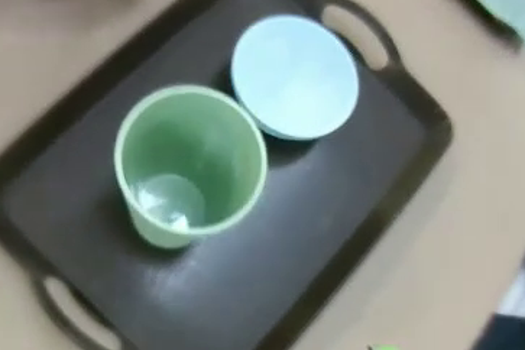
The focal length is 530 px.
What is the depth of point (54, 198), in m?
0.441
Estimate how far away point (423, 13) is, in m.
0.542
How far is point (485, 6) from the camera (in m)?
0.561
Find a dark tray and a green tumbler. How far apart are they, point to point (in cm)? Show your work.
Dark tray: at (203, 317), depth ≈ 43.5 cm
Green tumbler: at (190, 151), depth ≈ 39.5 cm
Offset across the image ≈ 13.6 cm
Depth offset = 43.5 − 39.5 = 4.0 cm
Straight-line distance = √(offset across the image² + depth offset²) = √(13.6² + 4.0²) = 14.2 cm
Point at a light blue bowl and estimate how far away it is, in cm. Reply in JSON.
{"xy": [292, 71], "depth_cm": 43.5}
